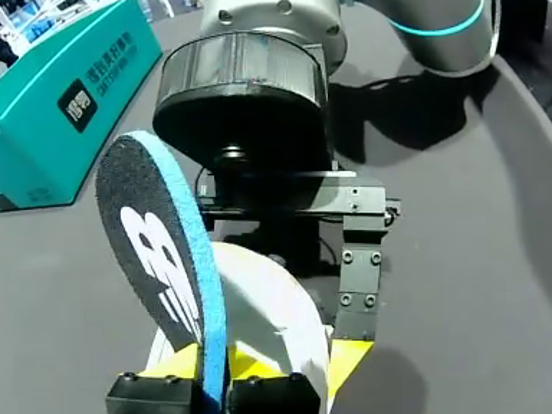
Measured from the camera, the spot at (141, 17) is 423 mm away.
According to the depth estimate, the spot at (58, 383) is 181 mm from the camera.
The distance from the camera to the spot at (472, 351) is 161 mm.
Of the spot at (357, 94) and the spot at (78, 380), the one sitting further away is the spot at (357, 94).
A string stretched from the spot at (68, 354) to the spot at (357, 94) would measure 399 mm.
